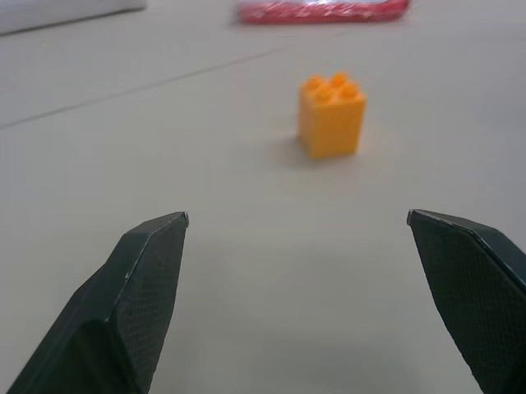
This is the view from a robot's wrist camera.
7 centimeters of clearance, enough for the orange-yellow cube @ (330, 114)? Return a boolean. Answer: true
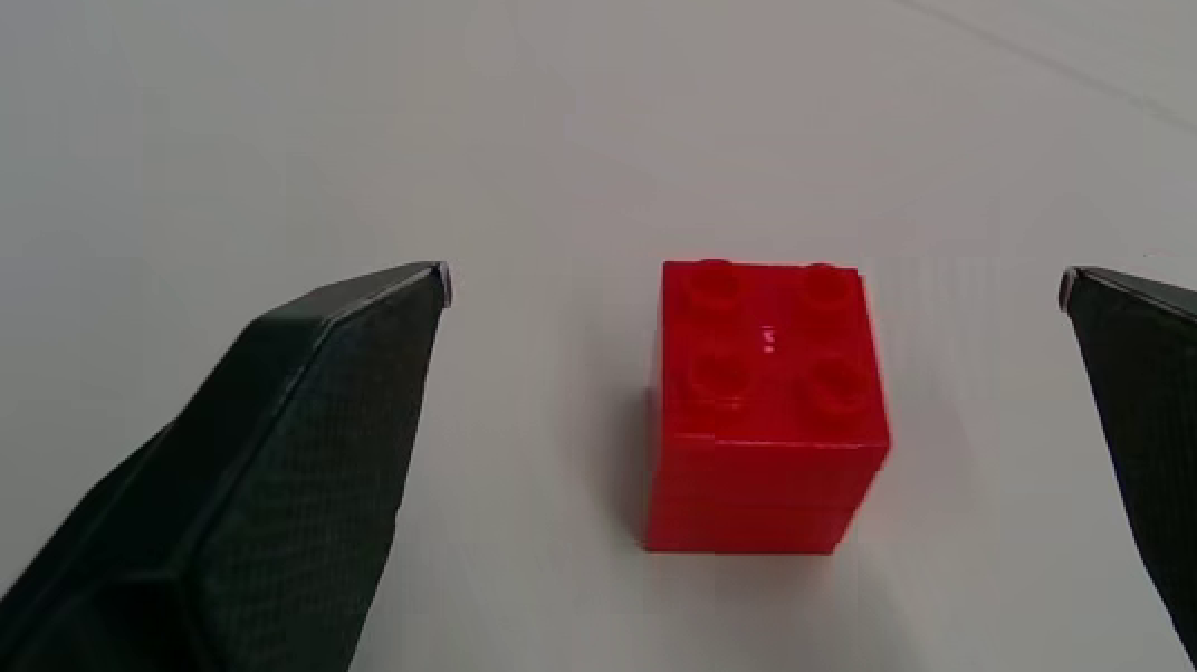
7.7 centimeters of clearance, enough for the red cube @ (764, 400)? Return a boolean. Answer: true
